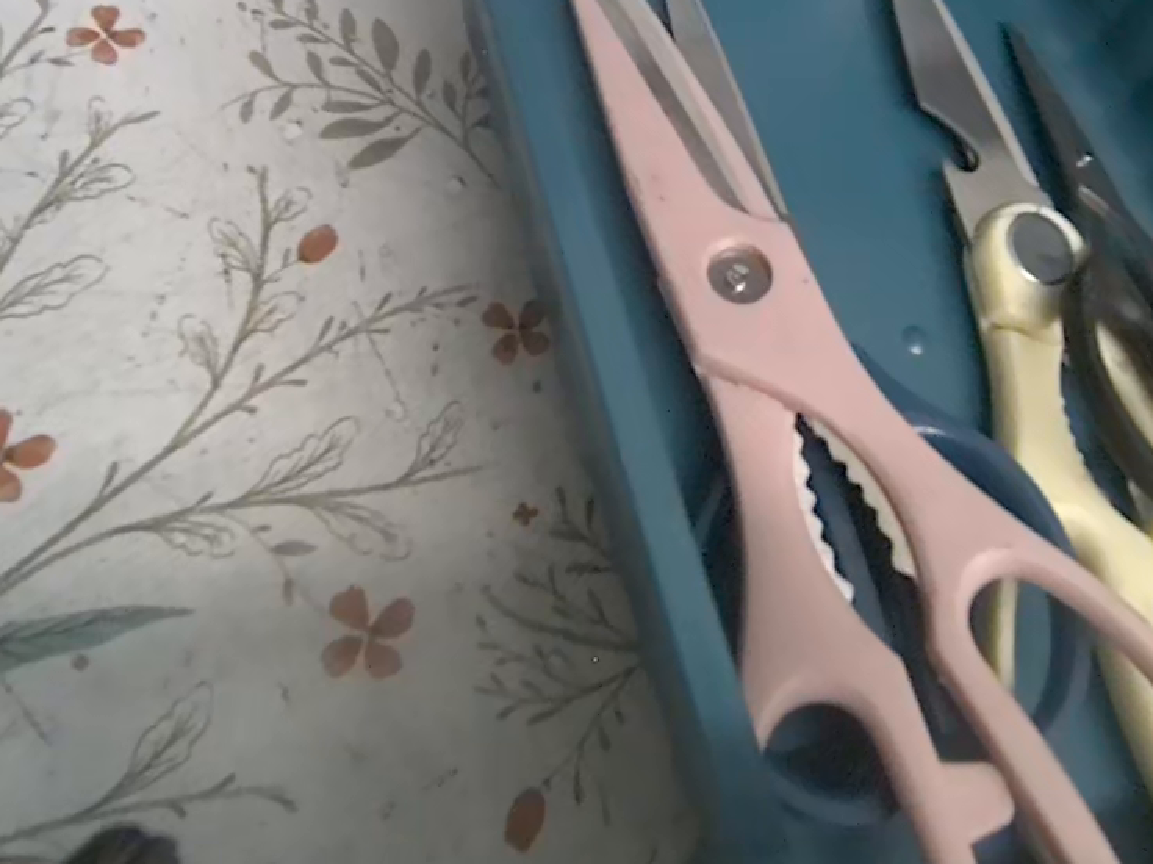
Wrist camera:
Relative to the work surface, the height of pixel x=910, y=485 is 0.027 meters.
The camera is 0.178 meters above the work surface.
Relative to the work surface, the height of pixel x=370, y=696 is 0.000 meters.
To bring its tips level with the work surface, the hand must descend 0.074 meters.
